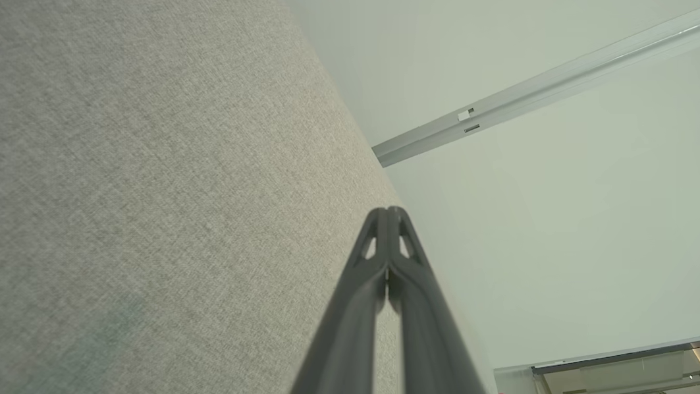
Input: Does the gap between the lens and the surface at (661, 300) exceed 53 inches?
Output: No
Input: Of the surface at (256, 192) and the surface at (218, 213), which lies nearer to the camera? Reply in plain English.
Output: The closer one is the surface at (218, 213).
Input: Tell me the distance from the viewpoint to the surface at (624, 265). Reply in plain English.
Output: Around 31.6 inches.
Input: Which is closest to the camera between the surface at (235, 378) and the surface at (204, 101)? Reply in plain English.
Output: I'd say the surface at (235, 378).
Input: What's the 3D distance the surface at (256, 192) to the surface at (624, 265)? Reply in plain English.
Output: roughly 40.2 inches
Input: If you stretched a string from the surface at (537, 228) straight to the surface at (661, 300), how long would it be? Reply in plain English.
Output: The distance is about 18.8 inches.
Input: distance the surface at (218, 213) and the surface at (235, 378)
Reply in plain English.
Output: The distance is about 3.3 inches.
